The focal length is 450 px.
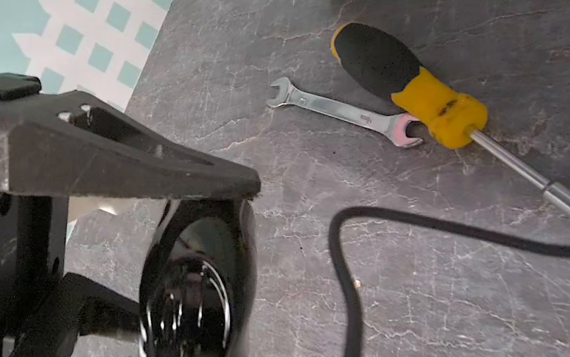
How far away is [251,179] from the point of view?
5.60 inches

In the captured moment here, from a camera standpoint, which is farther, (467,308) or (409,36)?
(409,36)

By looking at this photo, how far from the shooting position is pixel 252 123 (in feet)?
1.27

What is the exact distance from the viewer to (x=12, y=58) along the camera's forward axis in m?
0.51

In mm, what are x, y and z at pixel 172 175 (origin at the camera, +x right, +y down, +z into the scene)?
(-34, -1, 129)

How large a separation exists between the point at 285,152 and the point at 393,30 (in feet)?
0.35

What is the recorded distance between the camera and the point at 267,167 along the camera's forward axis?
35.7 cm

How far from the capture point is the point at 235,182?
13.8 centimetres

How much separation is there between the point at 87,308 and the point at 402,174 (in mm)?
191

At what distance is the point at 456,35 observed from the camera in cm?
29.4

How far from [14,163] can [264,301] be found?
9.15 inches

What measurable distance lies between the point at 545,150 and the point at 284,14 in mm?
235

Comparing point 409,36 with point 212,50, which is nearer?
point 409,36

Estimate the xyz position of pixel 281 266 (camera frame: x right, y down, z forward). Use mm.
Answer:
(-6, 56, 319)

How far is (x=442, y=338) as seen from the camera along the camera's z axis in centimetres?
24.6

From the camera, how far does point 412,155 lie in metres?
0.29

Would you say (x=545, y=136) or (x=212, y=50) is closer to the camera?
(x=545, y=136)
